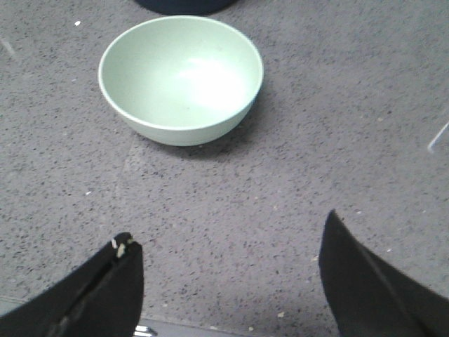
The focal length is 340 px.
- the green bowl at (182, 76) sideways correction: 5 cm to the left
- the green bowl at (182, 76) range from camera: 35 cm
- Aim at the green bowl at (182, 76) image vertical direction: up
